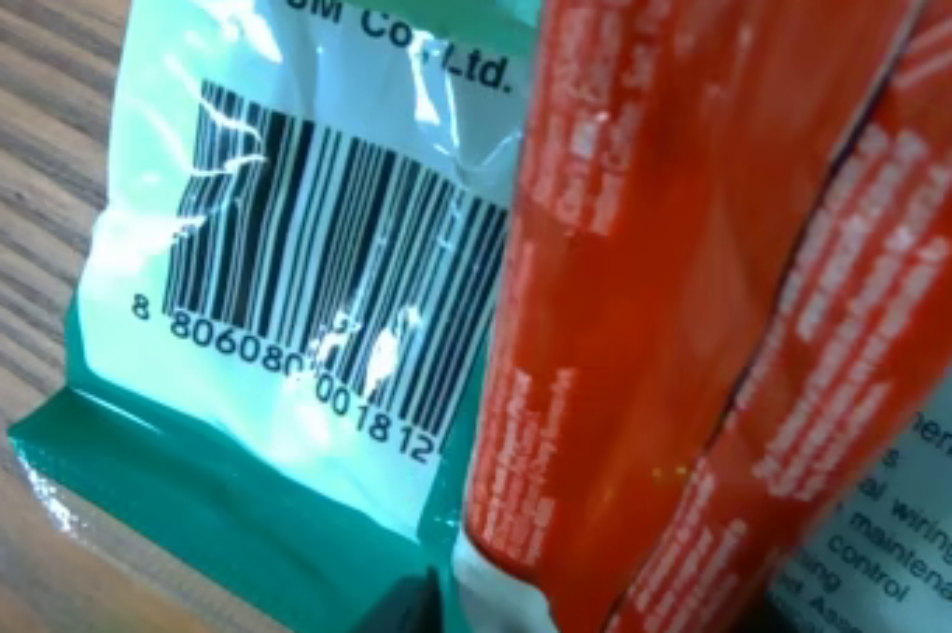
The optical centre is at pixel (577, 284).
Give me the position of the barcode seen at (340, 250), taking the gripper's closed fingertip point as the reference, in mm along the camera axes (x forward, y right, z up).
=> (1, -25, 39)
What move, in mm along the camera axes (x forward, y right, z up), would bring the gripper's fingertips exactly to the packet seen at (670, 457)?
=> (-36, 6, 24)
